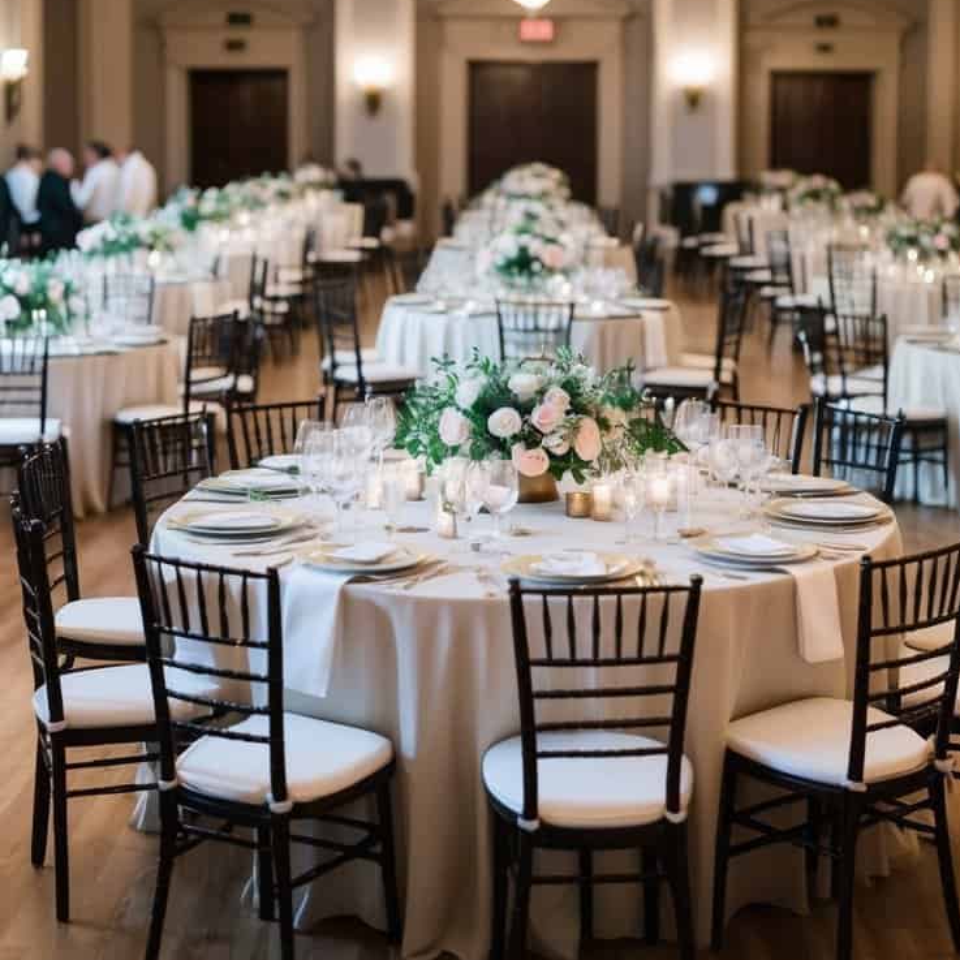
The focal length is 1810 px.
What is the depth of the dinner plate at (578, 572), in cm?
409.8
